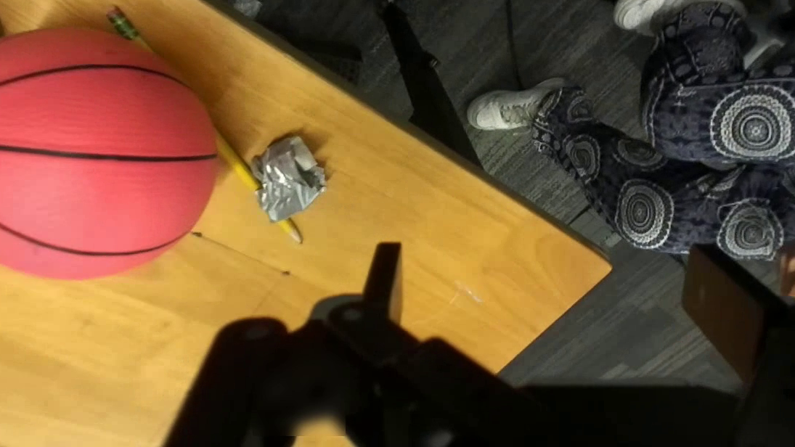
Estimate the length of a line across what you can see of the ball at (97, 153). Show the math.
Real size ≈ 11.5 cm
Edges: (97, 31), (97, 276)
Size in pixels = 276 - 31 = 245 px
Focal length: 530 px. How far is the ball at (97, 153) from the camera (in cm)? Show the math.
Distance from the camera = focal length × real size / size in pixels = 530 × 11.5 / 245 = 24.9 cm
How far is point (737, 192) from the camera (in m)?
0.76
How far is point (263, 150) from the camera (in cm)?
34.1
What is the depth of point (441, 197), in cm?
38.3
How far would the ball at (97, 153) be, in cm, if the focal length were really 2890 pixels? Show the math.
Distance from the camera = focal length × real size / size in pixels = 2890 × 11.5 / 245 = 135.7 cm
